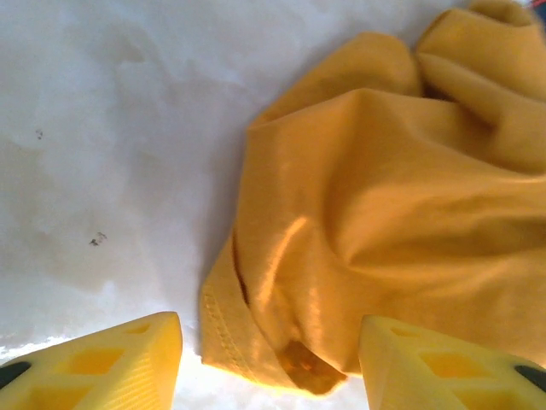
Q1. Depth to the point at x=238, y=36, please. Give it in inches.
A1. about 5 in

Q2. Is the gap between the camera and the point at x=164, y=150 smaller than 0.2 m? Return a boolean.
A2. true

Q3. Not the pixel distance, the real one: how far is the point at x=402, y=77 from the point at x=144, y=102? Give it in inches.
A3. about 5 in

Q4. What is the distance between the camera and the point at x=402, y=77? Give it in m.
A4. about 0.16 m

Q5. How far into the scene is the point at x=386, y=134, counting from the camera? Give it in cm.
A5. about 13 cm

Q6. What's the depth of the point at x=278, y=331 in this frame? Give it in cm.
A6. about 15 cm

